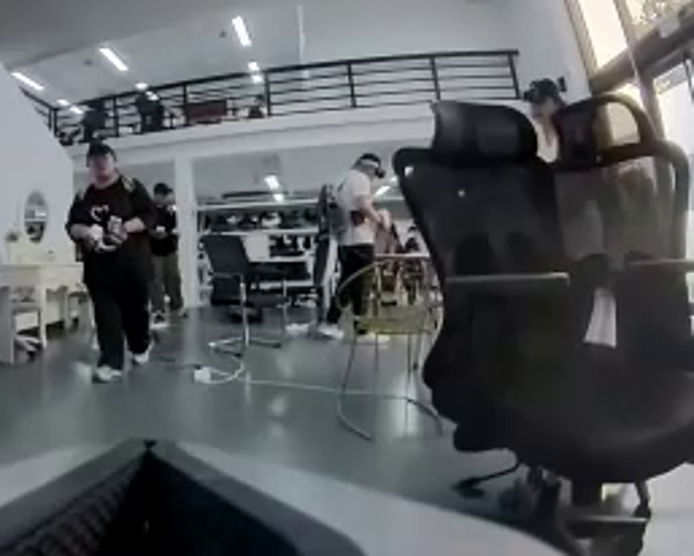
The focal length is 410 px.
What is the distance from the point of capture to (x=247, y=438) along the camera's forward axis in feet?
5.612

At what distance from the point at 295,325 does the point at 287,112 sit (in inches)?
123.92

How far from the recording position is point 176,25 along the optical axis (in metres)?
5.709

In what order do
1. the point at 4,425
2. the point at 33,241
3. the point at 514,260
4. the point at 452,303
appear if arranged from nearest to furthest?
the point at 452,303, the point at 514,260, the point at 4,425, the point at 33,241

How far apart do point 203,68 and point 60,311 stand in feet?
17.082

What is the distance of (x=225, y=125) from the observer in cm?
540.3

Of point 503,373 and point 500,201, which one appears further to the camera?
point 500,201

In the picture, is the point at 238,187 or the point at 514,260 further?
the point at 238,187

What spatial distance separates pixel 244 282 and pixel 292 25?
530.3 centimetres

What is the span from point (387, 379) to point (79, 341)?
8.841 ft

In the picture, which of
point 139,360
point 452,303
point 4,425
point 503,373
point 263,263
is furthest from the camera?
point 263,263

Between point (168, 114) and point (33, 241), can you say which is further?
point (168, 114)

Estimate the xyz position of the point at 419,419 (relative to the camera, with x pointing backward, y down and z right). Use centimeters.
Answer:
(-205.0, 66.3, 36.8)

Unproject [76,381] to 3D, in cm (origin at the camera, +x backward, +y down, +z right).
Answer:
(-212.0, 70.7, -160.3)

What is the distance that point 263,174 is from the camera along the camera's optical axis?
20.554ft

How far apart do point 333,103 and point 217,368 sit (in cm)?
455.6

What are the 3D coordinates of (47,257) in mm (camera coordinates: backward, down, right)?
(-3318, -166, -2943)

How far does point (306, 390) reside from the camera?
2.425 metres

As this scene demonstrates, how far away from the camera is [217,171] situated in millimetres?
5949

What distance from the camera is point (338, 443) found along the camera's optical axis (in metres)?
1.743

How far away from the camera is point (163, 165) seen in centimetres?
549.5

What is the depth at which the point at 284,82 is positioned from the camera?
231.29 inches

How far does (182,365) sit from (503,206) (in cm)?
239.5
